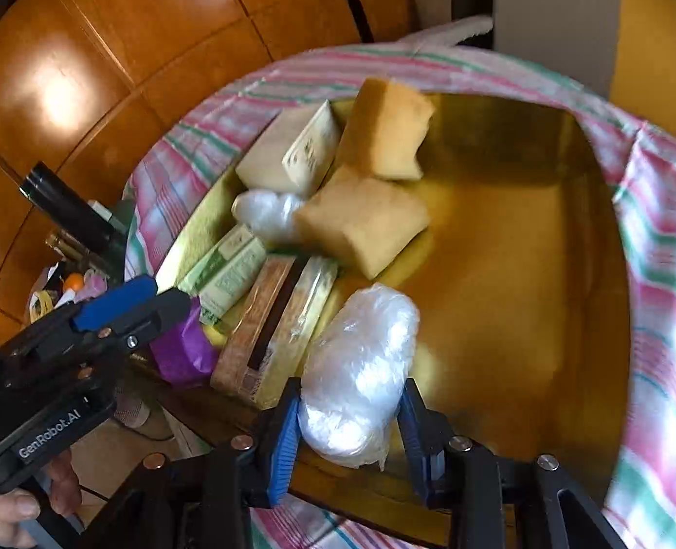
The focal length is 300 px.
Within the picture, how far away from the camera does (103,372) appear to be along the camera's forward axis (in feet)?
0.27

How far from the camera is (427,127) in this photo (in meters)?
0.21

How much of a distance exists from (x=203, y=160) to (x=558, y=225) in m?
0.44

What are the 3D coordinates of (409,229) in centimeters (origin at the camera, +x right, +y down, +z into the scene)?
(4.4, -2.8, 18.1)

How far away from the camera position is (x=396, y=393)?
9.8cm

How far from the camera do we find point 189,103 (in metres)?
0.68

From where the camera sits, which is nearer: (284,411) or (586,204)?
(284,411)

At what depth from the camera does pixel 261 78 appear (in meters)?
0.57

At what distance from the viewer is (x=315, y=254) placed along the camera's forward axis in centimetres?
19.3

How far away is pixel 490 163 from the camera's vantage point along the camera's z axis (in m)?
0.21

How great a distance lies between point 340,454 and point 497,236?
0.531 feet

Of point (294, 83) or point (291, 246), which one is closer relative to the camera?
point (291, 246)

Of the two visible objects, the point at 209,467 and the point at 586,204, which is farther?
the point at 586,204

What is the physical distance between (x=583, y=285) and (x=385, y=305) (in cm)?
13.2

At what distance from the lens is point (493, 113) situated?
19.4cm

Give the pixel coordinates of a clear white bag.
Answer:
(360, 375)

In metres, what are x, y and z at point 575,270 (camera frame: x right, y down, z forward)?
(0.146, -0.007, 0.143)

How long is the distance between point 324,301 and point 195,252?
0.388 feet
